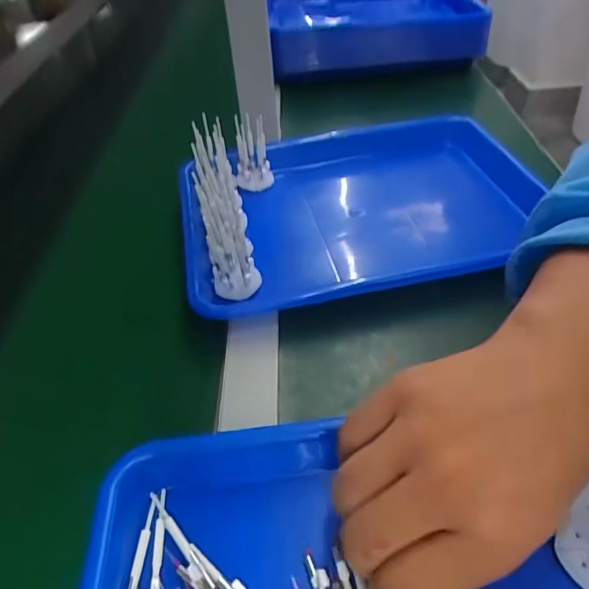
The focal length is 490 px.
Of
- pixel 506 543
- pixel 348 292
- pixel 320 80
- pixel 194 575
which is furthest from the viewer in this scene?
pixel 320 80

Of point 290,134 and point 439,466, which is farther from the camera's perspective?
point 290,134

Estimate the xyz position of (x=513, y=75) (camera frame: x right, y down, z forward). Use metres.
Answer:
(0.894, -0.894, 1.987)

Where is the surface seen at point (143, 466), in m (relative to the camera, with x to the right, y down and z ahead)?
(-0.086, 0.098, 0.278)

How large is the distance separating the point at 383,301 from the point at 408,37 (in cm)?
46.2

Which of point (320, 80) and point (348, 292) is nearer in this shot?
point (348, 292)

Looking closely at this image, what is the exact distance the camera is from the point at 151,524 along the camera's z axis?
270 millimetres

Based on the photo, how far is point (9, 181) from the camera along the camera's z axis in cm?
200.8

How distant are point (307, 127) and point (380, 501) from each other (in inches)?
28.64

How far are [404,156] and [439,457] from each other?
44.0 cm

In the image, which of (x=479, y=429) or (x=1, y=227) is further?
(x=1, y=227)

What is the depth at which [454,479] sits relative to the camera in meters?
0.19

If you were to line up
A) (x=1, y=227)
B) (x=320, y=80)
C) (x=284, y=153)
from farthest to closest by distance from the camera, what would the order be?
(x=1, y=227) → (x=320, y=80) → (x=284, y=153)

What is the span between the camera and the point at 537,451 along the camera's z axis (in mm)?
196

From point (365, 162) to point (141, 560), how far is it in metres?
0.45

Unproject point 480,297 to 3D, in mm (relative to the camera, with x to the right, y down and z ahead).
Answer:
(144, 2, 375)

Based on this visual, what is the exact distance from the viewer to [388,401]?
0.737ft

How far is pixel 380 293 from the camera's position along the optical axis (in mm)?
385

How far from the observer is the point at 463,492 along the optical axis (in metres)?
0.19

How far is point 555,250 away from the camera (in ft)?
0.90

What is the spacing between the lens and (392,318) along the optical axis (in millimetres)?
376

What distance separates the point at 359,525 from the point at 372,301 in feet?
0.65

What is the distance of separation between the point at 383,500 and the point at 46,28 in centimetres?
198.4
